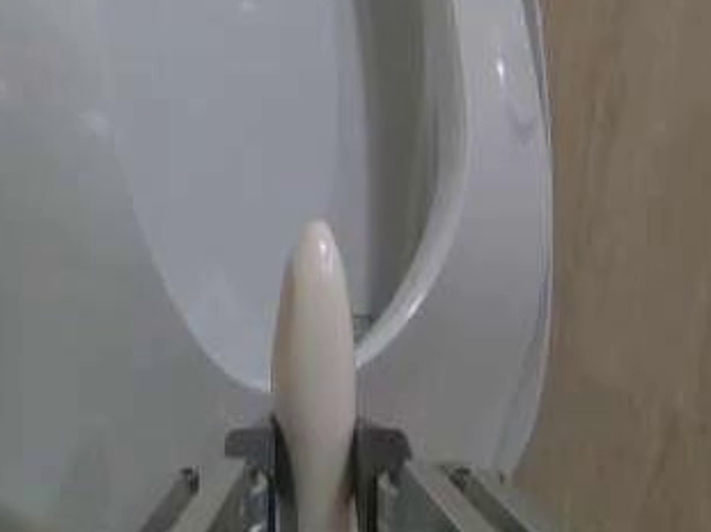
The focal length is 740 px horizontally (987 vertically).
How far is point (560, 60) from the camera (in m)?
0.752
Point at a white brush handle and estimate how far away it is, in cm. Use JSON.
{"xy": [313, 363], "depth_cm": 18.3}
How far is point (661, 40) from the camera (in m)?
0.682
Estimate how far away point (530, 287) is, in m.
0.403
